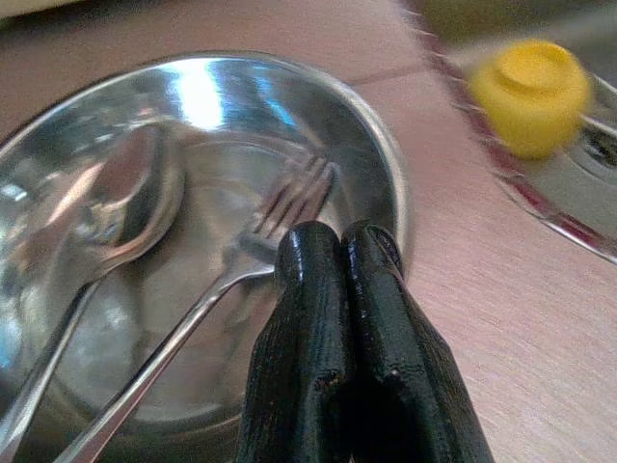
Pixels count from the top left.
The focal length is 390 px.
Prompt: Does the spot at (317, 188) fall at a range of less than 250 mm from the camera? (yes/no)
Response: Yes

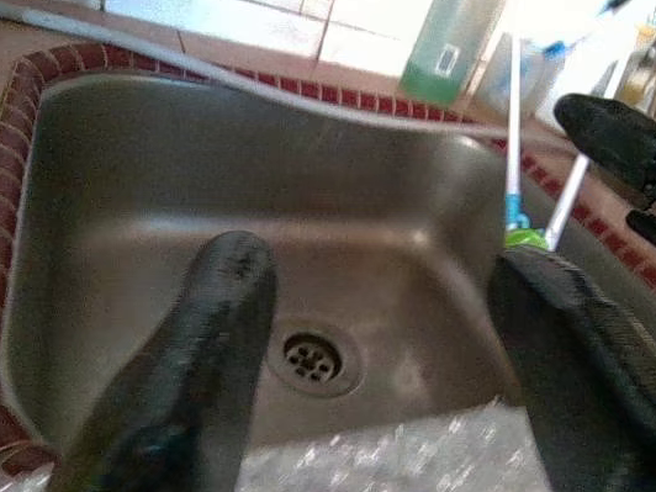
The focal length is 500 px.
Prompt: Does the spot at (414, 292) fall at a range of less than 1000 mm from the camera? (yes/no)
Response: Yes

